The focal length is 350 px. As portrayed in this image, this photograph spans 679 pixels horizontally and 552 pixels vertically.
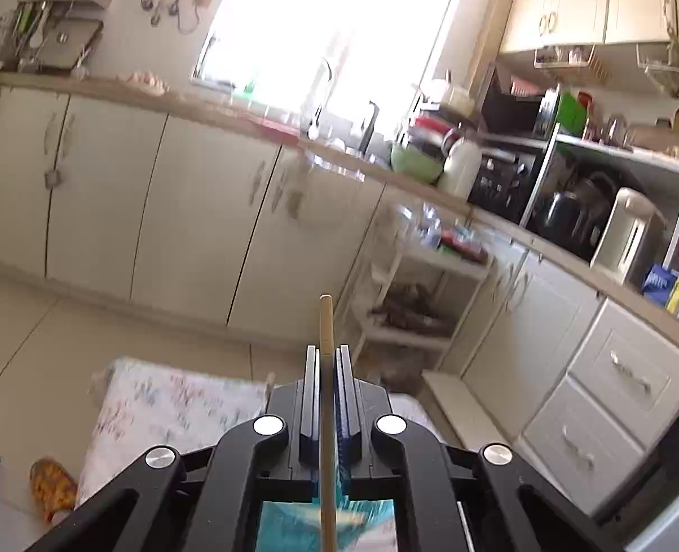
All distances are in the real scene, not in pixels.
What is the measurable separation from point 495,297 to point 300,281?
0.661 m

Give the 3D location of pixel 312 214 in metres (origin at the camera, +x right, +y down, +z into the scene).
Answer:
(-0.078, -0.179, 1.003)

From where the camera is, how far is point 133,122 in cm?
83.8

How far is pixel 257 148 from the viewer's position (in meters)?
0.980

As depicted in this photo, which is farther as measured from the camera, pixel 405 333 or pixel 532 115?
pixel 532 115

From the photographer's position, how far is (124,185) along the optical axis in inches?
35.77

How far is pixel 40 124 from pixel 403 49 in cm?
165.7

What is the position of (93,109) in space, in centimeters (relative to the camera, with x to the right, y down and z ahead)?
(-74.8, -50.9, 77.4)

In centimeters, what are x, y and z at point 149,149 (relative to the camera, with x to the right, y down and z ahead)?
(-57.1, -38.3, 88.8)

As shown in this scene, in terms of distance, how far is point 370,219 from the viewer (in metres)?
1.163

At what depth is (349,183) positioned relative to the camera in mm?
969

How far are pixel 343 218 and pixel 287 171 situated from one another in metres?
0.223

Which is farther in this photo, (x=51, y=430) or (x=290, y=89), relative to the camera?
(x=290, y=89)

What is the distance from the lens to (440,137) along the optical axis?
1276 millimetres

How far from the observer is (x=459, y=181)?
1254 millimetres

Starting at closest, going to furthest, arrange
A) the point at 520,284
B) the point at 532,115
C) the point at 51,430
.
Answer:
the point at 51,430
the point at 520,284
the point at 532,115

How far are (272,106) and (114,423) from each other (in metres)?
1.489

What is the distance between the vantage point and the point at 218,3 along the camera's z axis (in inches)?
44.51

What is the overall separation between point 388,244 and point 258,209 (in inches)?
16.60

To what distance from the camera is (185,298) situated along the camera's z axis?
1.124 metres

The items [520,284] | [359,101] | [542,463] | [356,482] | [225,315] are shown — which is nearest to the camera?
[356,482]

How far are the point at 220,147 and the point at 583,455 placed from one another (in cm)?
130.7

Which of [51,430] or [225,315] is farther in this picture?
[225,315]
